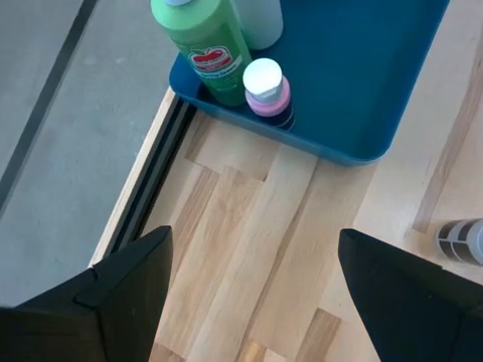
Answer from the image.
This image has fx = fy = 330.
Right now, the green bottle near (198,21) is 152 mm from the gripper tips.
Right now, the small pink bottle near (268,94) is 139 mm from the gripper tips.
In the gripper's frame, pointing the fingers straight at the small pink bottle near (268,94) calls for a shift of 17 mm to the right and 37 mm up.
